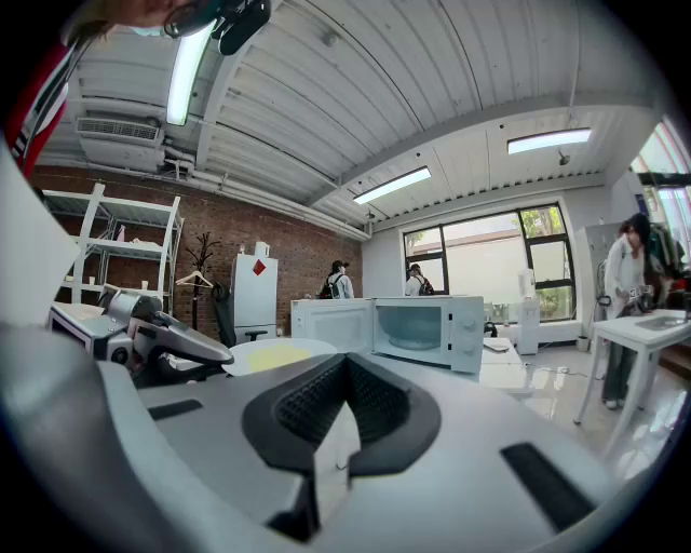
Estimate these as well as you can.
Input: Depth reading at pixel 452,248 in cm? Return JSON.
Output: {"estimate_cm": 279}
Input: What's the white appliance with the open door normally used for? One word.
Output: Heating
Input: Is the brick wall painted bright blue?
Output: No, it's reddish-brown.
Input: So which is further, the microwave at 416,329 or pixel 231,201? Return JSON.
Output: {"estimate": "pixel 231,201"}
Input: Estimate depth: pixel 262,270. Answer in cm. Return JSON.
Output: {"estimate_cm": 172}
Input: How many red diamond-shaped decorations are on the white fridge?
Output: Just one
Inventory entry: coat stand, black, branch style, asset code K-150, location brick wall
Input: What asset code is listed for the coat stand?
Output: K-150
